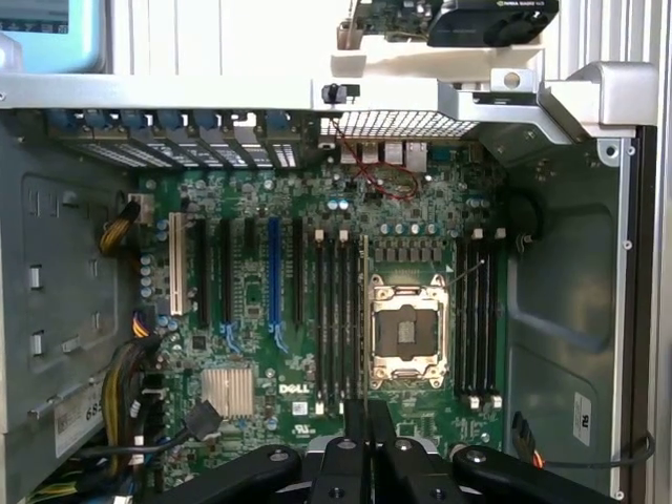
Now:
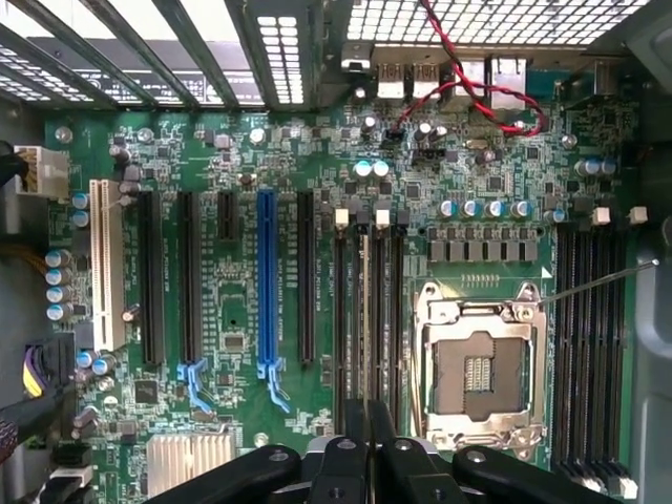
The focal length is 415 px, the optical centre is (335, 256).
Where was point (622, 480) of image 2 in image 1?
[493, 397]
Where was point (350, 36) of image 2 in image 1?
[322, 133]
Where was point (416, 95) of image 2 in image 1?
[364, 161]
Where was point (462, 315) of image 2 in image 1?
[395, 295]
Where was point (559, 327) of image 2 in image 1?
[457, 302]
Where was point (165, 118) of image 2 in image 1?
[212, 173]
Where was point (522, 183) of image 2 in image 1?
[433, 212]
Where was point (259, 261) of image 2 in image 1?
[269, 261]
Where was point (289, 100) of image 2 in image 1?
[287, 164]
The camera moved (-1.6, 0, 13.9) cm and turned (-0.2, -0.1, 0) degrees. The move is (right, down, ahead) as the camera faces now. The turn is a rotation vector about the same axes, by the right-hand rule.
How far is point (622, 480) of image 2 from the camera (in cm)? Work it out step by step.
Match in image 1: (493, 397)
Lens distortion: small
Corrected for the turn = (493, 397) rotated by (0.2, 0.1, 0) degrees = (494, 395)
Disparity in x = 494 - 622 = -128 px
Pixels from centre = 494 - 335 = 159 px
Depth = (focal length * move right - pixels from centre * move ahead) / disparity = (415 * (-1.6) - 159 * 13.9) / (-128) = (-664 - 2210.1) / (-128) = -2874.1 / (-128) = 22.5 cm
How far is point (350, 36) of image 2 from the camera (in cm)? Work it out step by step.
Match in image 1: (322, 133)
Lens distortion: small
Corrected for the turn = (322, 133) rotated by (0.2, 0.1, 0) degrees = (323, 131)
Disparity in y = 131 - 36 = 95 px
Pixels from centre = 131 - 256 = -125 px
Depth = (focal length * move down - pixels from centre * move ahead) / disparity = (415 * 0 - (-125) * 13.9) / 95 = (0 - (-1737.5)) / 95 = 1737.5 / 95 = 18.3 cm
